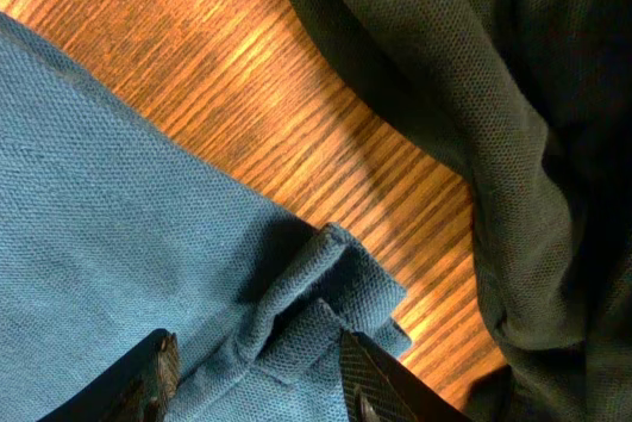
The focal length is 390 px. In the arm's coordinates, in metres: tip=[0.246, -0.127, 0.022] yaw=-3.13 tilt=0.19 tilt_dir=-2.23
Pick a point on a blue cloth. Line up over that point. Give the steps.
Blue cloth: pixel (74, 239)
Where the gripper would land: (251, 306)
Offset right in the image ≈ -0.050 m
Offset up in the image ≈ 0.022 m
Image right, in the arm's axes = (cos(yaw), sin(yaw)) = (cos(-3.13), sin(-3.13)) = (-1.000, -0.012)
Image up, in the arm's axes = (-sin(yaw), cos(yaw)) = (0.012, -1.000)
Move = offset right × image right + offset up × image up = -0.050 × (-1.000, -0.012) + 0.022 × (0.012, -1.000) = (0.050, -0.021) m
Goal = tip + move = (0.246, -0.127) + (0.050, -0.021) = (0.296, -0.148) m
Length of the move = √(0.050² + (-0.021)²) = 0.054 m
Lined up to begin with (within 0.02 m)? 0.054 ≥ 0.02, so no
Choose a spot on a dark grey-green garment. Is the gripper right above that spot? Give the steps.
Dark grey-green garment: pixel (496, 74)
Where the gripper would land: (251, 306)
Offset right in the image ≈ 0.055 m
Offset up in the image ≈ 0.064 m
Image right, in the arm's axes = (cos(yaw), sin(yaw)) = (cos(-3.13), sin(-3.13)) = (-1.000, -0.012)
Image up, in the arm's axes = (-sin(yaw), cos(yaw)) = (0.012, -1.000)
Move = offset right × image right + offset up × image up = 0.055 × (-1.000, -0.012) + 0.064 × (0.012, -1.000) = (-0.054, -0.065) m
Goal = tip + move = (0.246, -0.127) + (-0.054, -0.065) = (0.192, -0.192) m
Length of the move = √((-0.054)² + (-0.065)²) = 0.085 m
Lined up (within 0.02 m)? 0.085 ≥ 0.02, so no
